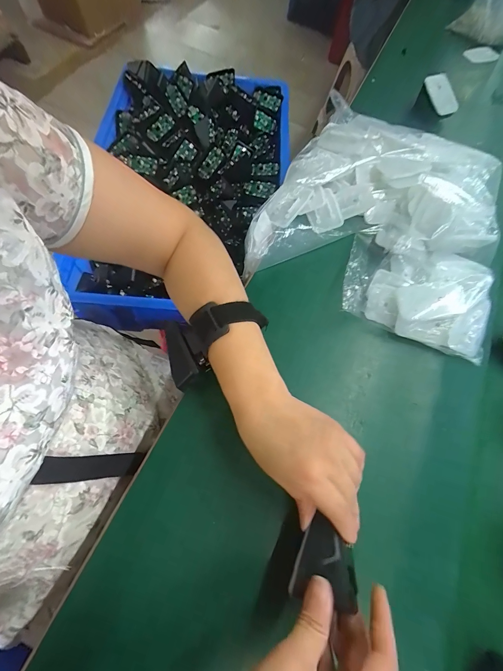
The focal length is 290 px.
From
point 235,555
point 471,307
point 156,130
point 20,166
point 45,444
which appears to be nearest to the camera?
point 20,166

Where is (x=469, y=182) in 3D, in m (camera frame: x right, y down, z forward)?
(0.266, -0.187, 0.351)

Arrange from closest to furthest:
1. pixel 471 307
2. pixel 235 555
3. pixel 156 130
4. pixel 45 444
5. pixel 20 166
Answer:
pixel 20 166 < pixel 45 444 < pixel 235 555 < pixel 471 307 < pixel 156 130

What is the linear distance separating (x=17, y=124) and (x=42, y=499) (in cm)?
28.7

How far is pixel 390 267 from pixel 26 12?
201.4 centimetres

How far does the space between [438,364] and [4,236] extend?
39.0cm

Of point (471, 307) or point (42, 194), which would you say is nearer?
point (42, 194)

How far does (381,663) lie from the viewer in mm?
175

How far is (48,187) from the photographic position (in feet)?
0.60

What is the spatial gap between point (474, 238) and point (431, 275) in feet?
0.26

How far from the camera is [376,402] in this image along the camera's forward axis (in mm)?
309

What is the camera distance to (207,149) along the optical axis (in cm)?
57.0

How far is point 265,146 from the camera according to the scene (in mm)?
595

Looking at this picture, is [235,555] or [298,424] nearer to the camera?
[298,424]

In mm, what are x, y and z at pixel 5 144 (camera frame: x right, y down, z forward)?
(-137, -106, 160)

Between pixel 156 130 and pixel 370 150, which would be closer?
pixel 370 150

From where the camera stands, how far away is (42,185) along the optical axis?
0.18m

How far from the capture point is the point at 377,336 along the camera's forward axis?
336mm

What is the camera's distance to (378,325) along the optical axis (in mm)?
337

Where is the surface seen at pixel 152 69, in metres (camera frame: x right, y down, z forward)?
(-0.217, -0.581, 0.629)

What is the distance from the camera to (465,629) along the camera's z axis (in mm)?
246

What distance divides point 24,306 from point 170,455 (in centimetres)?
19.5

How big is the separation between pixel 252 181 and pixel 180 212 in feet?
1.15
